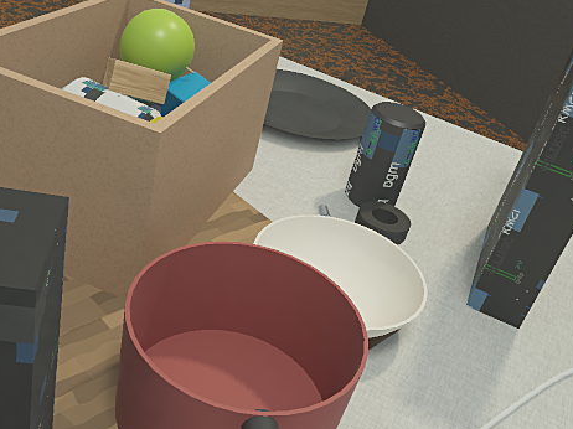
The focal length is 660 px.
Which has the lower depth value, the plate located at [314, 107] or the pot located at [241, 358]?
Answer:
the pot
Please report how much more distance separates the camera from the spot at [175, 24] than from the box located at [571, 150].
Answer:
3.7 inches
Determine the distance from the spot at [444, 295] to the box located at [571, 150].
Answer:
7.9 inches
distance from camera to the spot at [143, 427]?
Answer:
16.7 inches
